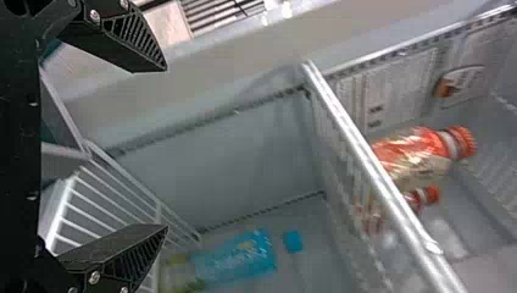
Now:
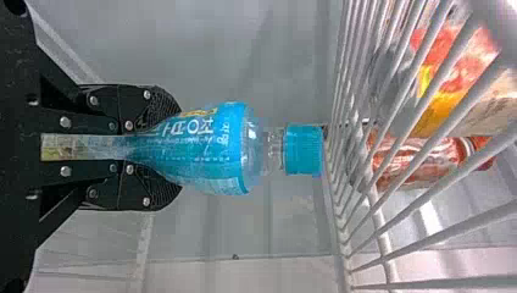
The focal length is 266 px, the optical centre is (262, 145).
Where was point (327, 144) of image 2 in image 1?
[328, 204]
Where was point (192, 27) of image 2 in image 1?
[220, 153]
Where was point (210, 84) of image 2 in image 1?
[234, 183]
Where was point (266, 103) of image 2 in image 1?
[275, 185]
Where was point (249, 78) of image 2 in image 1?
[261, 172]
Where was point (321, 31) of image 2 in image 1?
[303, 135]
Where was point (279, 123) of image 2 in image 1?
[288, 196]
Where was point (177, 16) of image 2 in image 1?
[210, 150]
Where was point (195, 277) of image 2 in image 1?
out of view
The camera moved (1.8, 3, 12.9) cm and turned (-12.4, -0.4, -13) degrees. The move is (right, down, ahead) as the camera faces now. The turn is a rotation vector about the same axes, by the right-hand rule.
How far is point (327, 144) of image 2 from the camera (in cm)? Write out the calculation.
In image 1: (328, 204)
Lens distortion: small
Corrected for the turn = (328, 204) rotated by (12.4, 0.4, 13) degrees = (320, 159)
Parallax in y = 159 - 144 = 15 px
Pixels from centre = 159 - 145 = 14 px
Depth = (focal length * move down - pixels from centre * move ahead) / parallax = (266 * 3 - 14 * 12.9) / 15 = (798 - 180.6) / 15 = 617.4 / 15 = 41.2 cm
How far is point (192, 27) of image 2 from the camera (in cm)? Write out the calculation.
In image 1: (220, 153)
Lens distortion: small
Corrected for the turn = (220, 153) rotated by (12.4, 0.4, 13) degrees = (227, 86)
Parallax in y = 86 - 27 = 59 px
Pixels from centre = 86 - 145 = -59 px
Depth = (focal length * move down - pixels from centre * move ahead) / parallax = (266 * 3 - (-59) * 12.9) / 59 = (798 - (-761.1)) / 59 = 1559.1 / 59 = 26.4 cm
